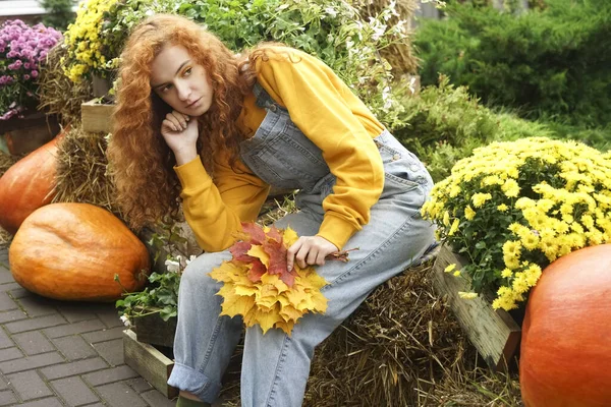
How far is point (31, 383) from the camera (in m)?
3.440
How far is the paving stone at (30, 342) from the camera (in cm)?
381.4
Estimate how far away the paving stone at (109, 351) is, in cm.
376.4
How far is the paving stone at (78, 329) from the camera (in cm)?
396.1
